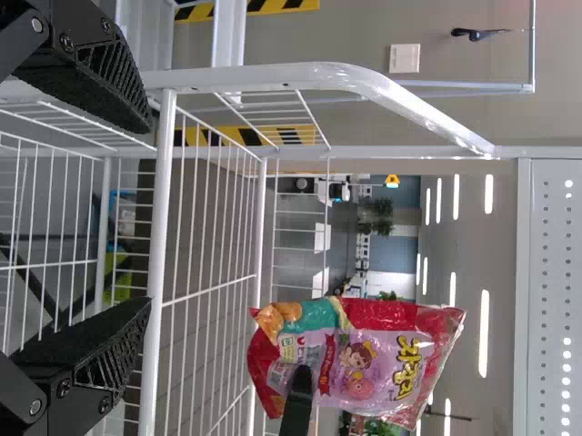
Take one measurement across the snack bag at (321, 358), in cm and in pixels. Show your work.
True size ≈ 21.1 cm
Edge pixels: (247, 352), (442, 368)
Size in pixels = √((442 - 247)² + (368 - 352)²) = 196 px
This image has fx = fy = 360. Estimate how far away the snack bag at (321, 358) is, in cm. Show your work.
Distance = focal length × true size / size in pixels = 360 × 21.1 / 196 = 38.8 cm
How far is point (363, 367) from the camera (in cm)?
36.5
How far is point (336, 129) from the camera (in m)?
1.55
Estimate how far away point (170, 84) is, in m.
0.28
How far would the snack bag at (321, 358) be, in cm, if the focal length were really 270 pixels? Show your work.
Distance = focal length × true size / size in pixels = 270 × 21.1 / 196 = 29.1 cm
